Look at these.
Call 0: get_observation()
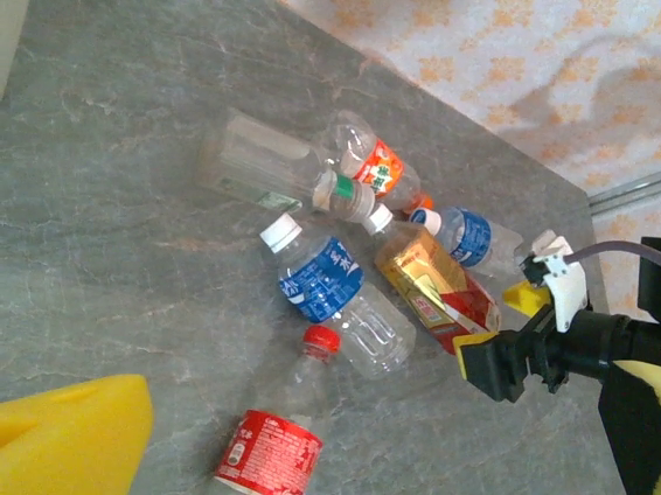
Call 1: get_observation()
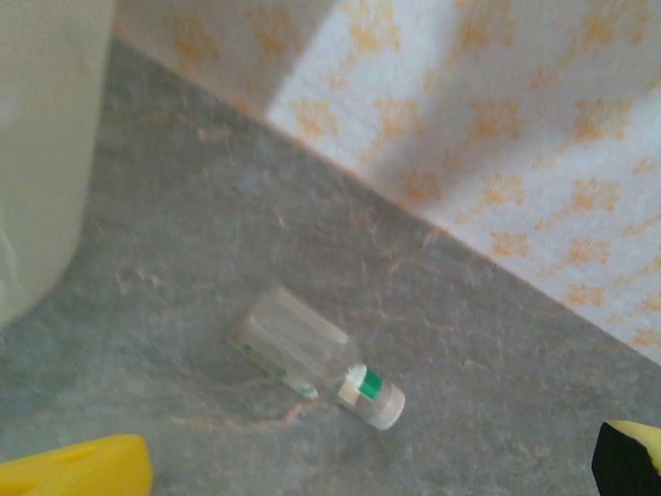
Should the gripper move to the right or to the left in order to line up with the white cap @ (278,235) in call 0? left
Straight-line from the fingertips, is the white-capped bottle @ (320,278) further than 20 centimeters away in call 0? yes
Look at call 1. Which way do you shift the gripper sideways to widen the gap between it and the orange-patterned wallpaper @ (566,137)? left
